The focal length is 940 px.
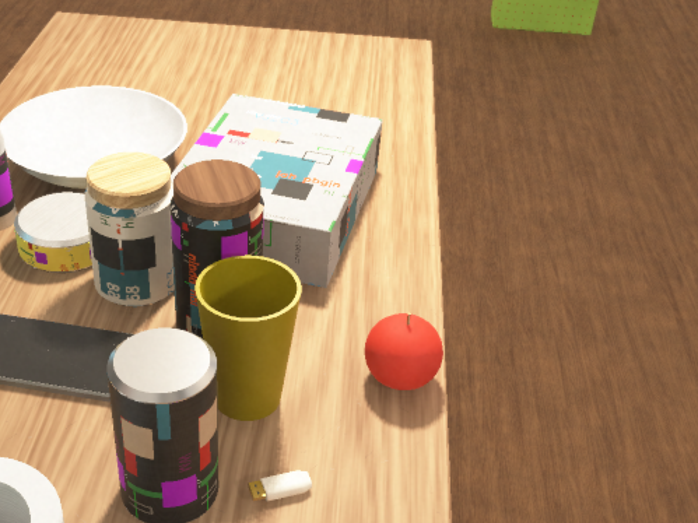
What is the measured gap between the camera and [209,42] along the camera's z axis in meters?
1.221

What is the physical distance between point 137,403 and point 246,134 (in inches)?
16.76

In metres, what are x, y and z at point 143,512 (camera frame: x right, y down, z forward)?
(-0.133, 0.162, 0.598)

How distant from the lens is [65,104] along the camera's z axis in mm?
999

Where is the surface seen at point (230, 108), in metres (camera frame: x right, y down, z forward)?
(-0.121, -0.155, 0.951)

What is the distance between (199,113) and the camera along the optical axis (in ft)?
3.492

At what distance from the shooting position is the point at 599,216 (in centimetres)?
246.0

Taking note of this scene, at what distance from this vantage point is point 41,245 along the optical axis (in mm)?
791

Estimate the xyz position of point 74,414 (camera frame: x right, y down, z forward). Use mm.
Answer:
(-202, 113, 680)

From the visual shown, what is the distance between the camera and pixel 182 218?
2.218 feet

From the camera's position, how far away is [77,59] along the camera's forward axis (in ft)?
3.794

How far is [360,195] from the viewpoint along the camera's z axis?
2.979 feet

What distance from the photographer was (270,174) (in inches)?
33.64
